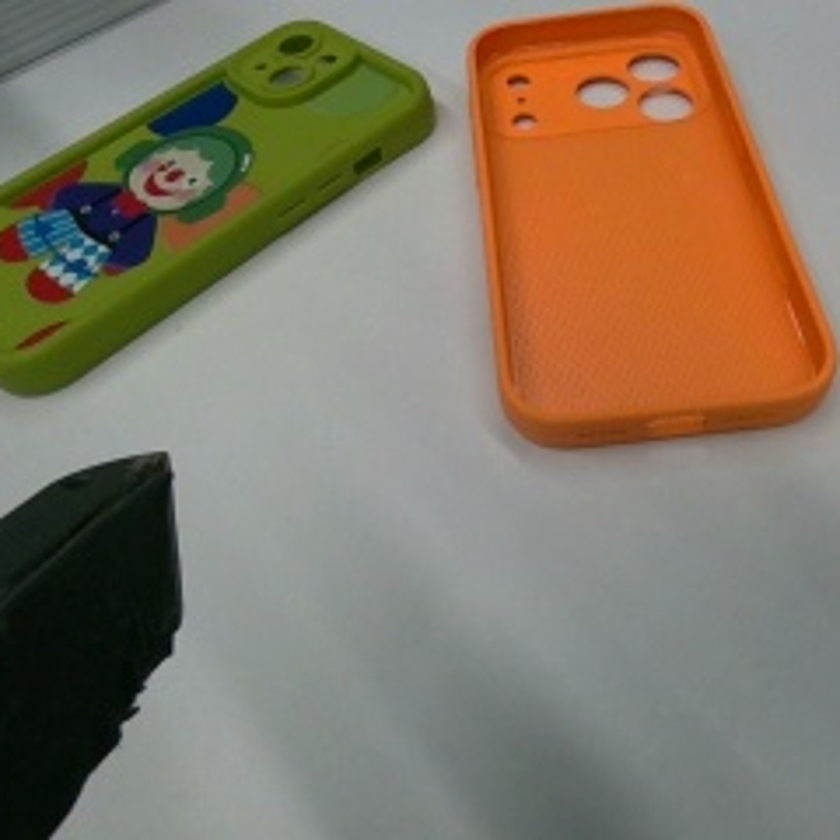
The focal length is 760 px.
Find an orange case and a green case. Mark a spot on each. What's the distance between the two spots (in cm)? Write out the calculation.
Orange case: at (659, 323), depth: about 18.6 cm
Green case: at (61, 264), depth: about 20.7 cm
Offset across the image: about 16.0 cm
Depth offset = 20.7 - 18.6 = 2.1 cm
Total distance = sqrt(offset across the image^2 + depth offset^2) = sqrt(16.0^2 + 2.1^2) = 16.1 cm
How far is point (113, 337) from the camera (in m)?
0.20
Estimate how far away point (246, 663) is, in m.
0.15
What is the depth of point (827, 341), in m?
0.17
